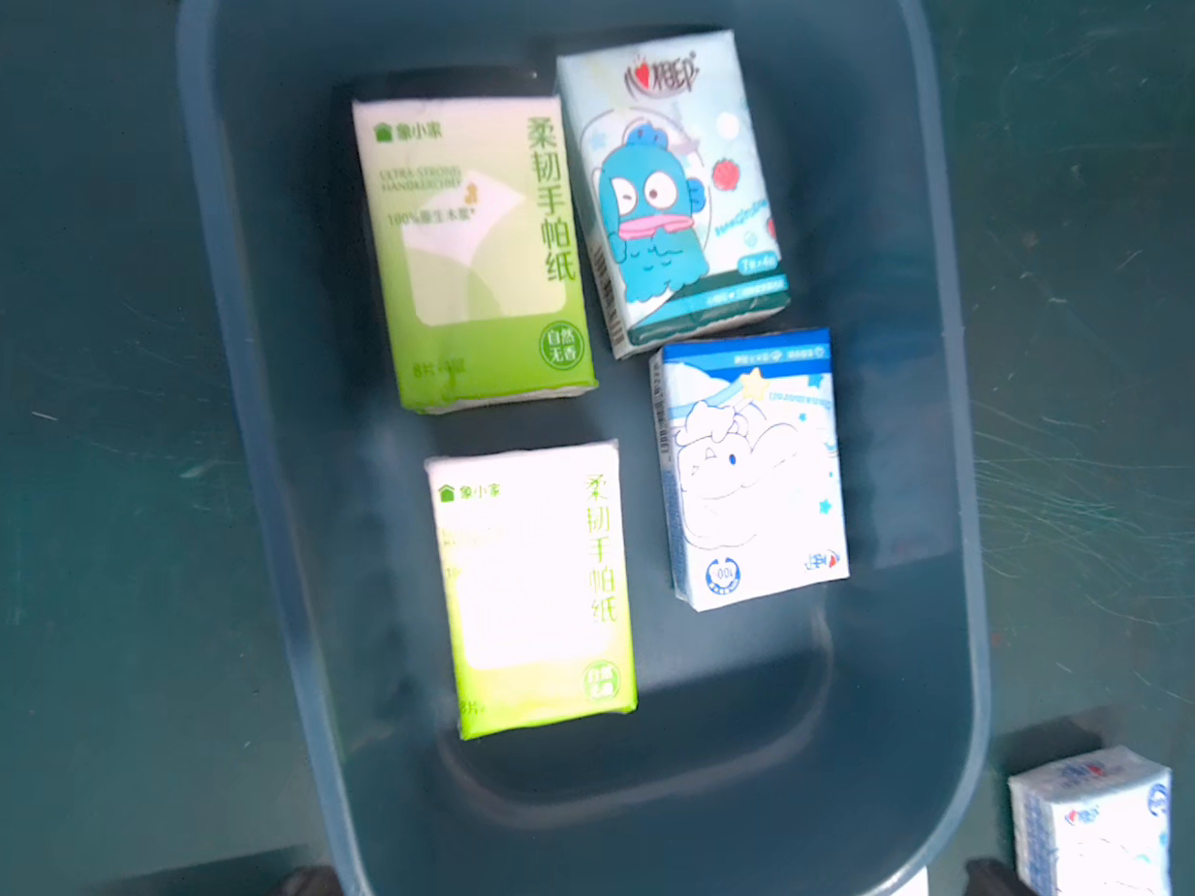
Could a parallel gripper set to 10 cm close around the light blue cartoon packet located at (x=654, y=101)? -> yes
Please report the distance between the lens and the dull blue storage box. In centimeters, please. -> 20.1 cm
